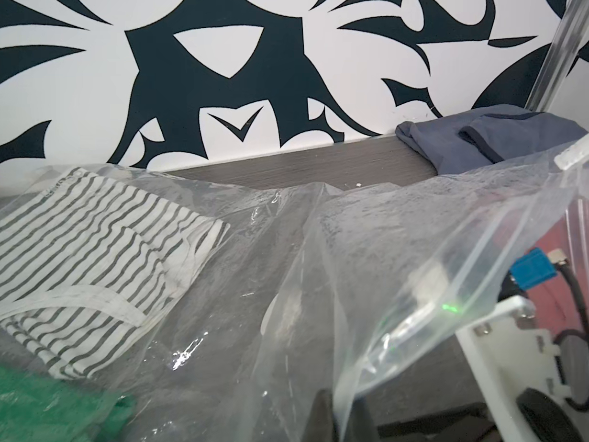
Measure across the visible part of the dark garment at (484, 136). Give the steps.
Physical size: about 27.6 cm
Edge pixels: (416, 150), (572, 120)
Apparent size = sqrt((572 - 416)^2 + (150 - 120)^2) = 159 px
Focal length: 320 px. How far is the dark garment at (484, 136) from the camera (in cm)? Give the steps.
Distance from the camera = focal length * physical size / apparent size = 320 * 27.6 / 159 = 55.5 cm
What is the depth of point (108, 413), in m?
0.27
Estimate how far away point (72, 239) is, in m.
0.38
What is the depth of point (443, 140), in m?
0.56
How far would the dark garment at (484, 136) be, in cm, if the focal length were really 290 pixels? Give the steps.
Distance from the camera = focal length * physical size / apparent size = 290 * 27.6 / 159 = 50.3 cm
